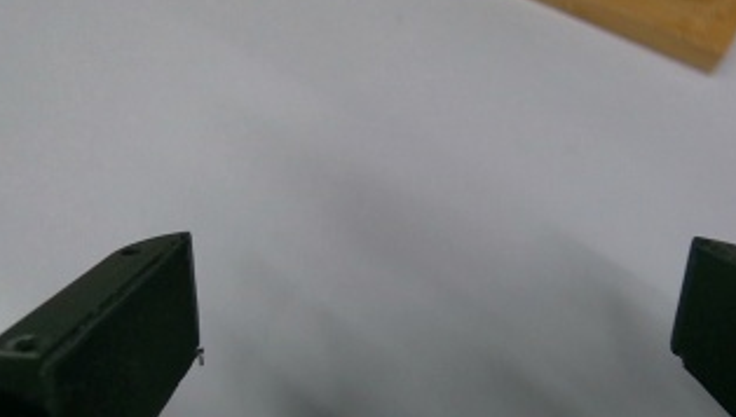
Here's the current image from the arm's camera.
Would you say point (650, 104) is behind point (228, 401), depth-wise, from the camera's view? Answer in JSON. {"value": true}
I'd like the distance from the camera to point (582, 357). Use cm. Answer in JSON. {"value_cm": 12.3}
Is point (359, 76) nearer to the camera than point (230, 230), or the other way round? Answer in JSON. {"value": "point (230, 230)"}
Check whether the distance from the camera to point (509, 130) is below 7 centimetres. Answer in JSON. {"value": false}
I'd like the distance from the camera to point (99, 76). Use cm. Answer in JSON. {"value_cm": 17.7}
